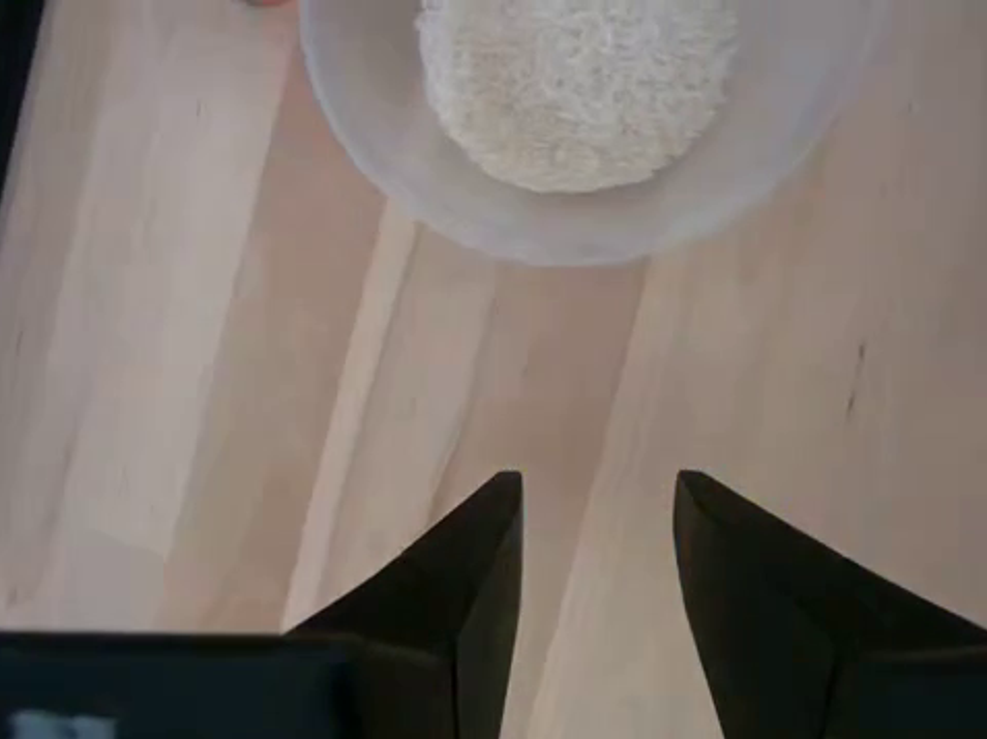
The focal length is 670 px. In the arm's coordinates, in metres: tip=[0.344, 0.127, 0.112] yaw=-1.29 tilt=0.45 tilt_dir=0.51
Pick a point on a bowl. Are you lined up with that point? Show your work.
Bowl: at (580, 114)
Going straight down, the gripper lands at: (604, 466)
Error right in the picture: about -0.006 m
Error up in the picture: about 0.113 m
Picture right, in the arm's axes = (cos(yaw), sin(yaw)) = (cos(-1.29), sin(-1.29)) = (0.277, -0.961)
Picture up, in the arm's axes = (-sin(yaw), cos(yaw)) = (0.961, 0.277)
Move = error right * picture right + error up * picture up = -0.006 * (0.277, -0.961) + 0.113 * (0.961, 0.277) = (0.107, 0.037) m
Target = tip + move = (0.344, 0.127) + (0.107, 0.037) = (0.451, 0.164) m
Length of the move = sqrt(0.107^2 + 0.037^2) = 0.113 m
Lined up (within 0.02 m)? 0.113 >= 0.02, so no
